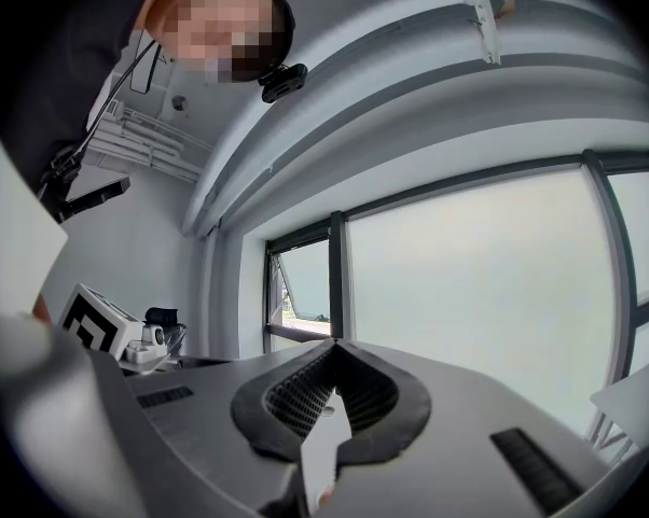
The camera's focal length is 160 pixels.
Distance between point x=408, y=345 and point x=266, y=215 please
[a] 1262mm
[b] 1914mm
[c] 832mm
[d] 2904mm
a

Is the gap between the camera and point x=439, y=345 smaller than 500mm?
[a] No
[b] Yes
a

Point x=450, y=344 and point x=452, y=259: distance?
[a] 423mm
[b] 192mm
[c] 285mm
a

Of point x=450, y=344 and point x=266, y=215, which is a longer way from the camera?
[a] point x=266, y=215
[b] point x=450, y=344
a

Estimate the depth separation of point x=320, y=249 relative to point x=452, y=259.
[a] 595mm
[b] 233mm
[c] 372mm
a

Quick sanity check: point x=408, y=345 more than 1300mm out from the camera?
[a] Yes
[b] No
b

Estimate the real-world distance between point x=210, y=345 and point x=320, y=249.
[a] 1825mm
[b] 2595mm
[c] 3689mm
a

